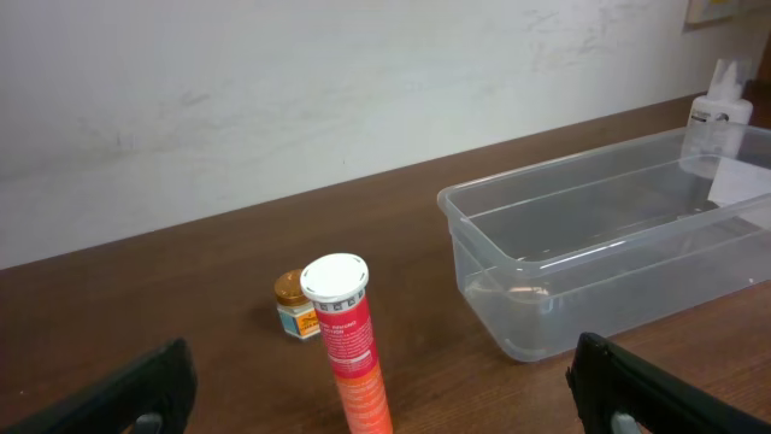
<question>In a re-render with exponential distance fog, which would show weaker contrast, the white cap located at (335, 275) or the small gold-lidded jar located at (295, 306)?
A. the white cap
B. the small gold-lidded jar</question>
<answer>B</answer>
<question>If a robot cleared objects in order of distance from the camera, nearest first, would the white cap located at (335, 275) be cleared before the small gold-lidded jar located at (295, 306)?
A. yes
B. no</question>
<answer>A</answer>
